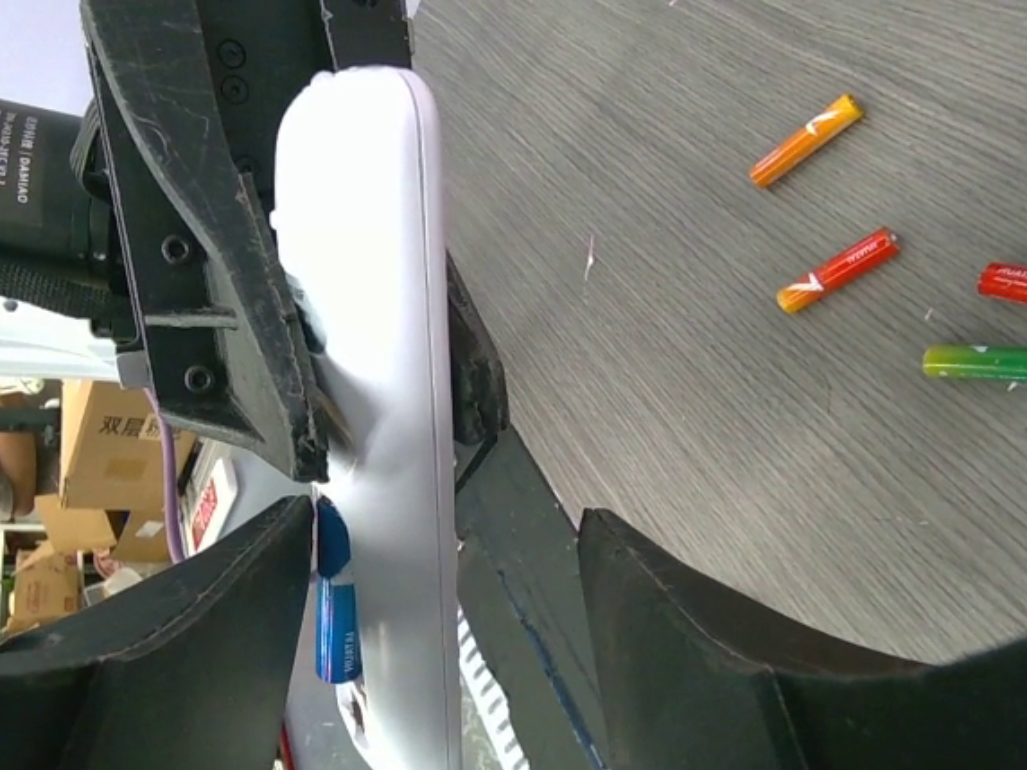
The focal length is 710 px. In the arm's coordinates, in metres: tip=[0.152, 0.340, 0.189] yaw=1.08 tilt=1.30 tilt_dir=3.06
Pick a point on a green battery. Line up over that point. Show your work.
Green battery: pixel (947, 359)
Where the gripper would land: (443, 515)
Offset right in the image ≈ 0.041 m
Offset up in the image ≈ 0.056 m
Image right, in the arm's axes = (cos(yaw), sin(yaw)) = (cos(1.08), sin(1.08)) = (0.471, 0.882)
Image up, in the arm's axes = (-sin(yaw), cos(yaw)) = (-0.882, 0.471)
Move = offset right * image right + offset up * image up = 0.041 * (0.471, 0.882) + 0.056 * (-0.882, 0.471) = (-0.030, 0.063) m
Target = tip + move = (0.152, 0.340) + (-0.030, 0.063) = (0.122, 0.403) m
Distance to move = sqrt((-0.030)^2 + 0.063^2) = 0.070 m
Lined up before moving (within 0.02 m)? 0.070 >= 0.02, so no
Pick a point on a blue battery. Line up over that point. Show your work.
Blue battery: pixel (336, 620)
Where the gripper would land: (443, 515)
Offset right in the image ≈ -0.012 m
Offset up in the image ≈ -0.021 m
Image right, in the arm's axes = (cos(yaw), sin(yaw)) = (cos(1.08), sin(1.08)) = (0.471, 0.882)
Image up, in the arm's axes = (-sin(yaw), cos(yaw)) = (-0.882, 0.471)
Move = offset right * image right + offset up * image up = -0.012 * (0.471, 0.882) + (-0.021) * (-0.882, 0.471) = (0.013, -0.020) m
Target = tip + move = (0.152, 0.340) + (0.013, -0.020) = (0.165, 0.320) m
Distance to move = sqrt(0.013^2 + (-0.020)^2) = 0.024 m
Lined up before moving (within 0.02 m)? 0.024 >= 0.02, so no
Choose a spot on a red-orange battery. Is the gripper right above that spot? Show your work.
Red-orange battery: pixel (878, 246)
Where the gripper would land: (443, 515)
Offset right in the image ≈ 0.026 m
Offset up in the image ≈ 0.100 m
Image right, in the arm's axes = (cos(yaw), sin(yaw)) = (cos(1.08), sin(1.08)) = (0.471, 0.882)
Image up, in the arm's axes = (-sin(yaw), cos(yaw)) = (-0.882, 0.471)
Move = offset right * image right + offset up * image up = 0.026 * (0.471, 0.882) + 0.100 * (-0.882, 0.471) = (-0.076, 0.070) m
Target = tip + move = (0.152, 0.340) + (-0.076, 0.070) = (0.076, 0.410) m
Distance to move = sqrt((-0.076)^2 + 0.070^2) = 0.103 m
Lined up (within 0.02 m)? 0.103 >= 0.02, so no
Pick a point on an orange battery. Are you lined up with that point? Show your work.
Orange battery: pixel (842, 112)
Where the gripper would land: (443, 515)
Offset right in the image ≈ 0.021 m
Offset up in the image ≈ 0.153 m
Image right, in the arm's axes = (cos(yaw), sin(yaw)) = (cos(1.08), sin(1.08)) = (0.471, 0.882)
Image up, in the arm's axes = (-sin(yaw), cos(yaw)) = (-0.882, 0.471)
Move = offset right * image right + offset up * image up = 0.021 * (0.471, 0.882) + 0.153 * (-0.882, 0.471) = (-0.125, 0.091) m
Target = tip + move = (0.152, 0.340) + (-0.125, 0.091) = (0.027, 0.431) m
Distance to move = sqrt((-0.125)^2 + 0.091^2) = 0.155 m
Lined up (within 0.02 m)? 0.155 >= 0.02, so no
